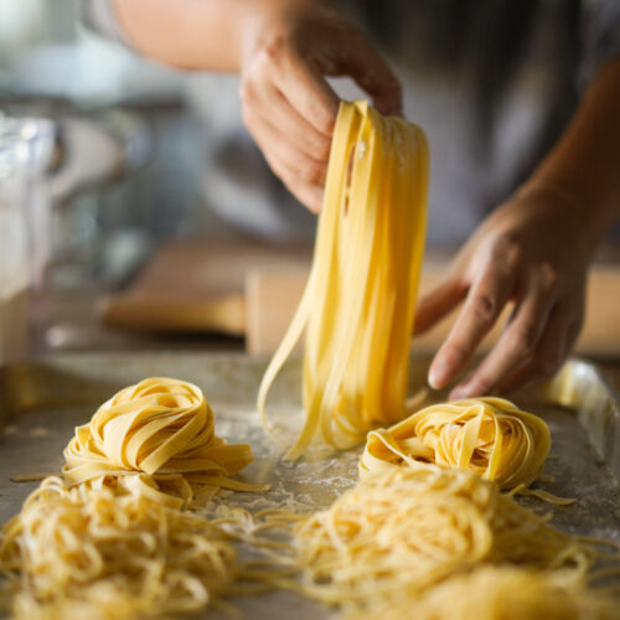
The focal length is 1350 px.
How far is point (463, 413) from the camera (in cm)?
77.6
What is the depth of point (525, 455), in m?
0.759
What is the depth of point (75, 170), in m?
1.178
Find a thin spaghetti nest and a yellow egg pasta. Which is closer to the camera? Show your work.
Thin spaghetti nest: at (422, 537), depth ≈ 66.8 cm
Yellow egg pasta: at (360, 280), depth ≈ 84.3 cm
Compare the depths: 66.8 < 84.3
Closer: thin spaghetti nest
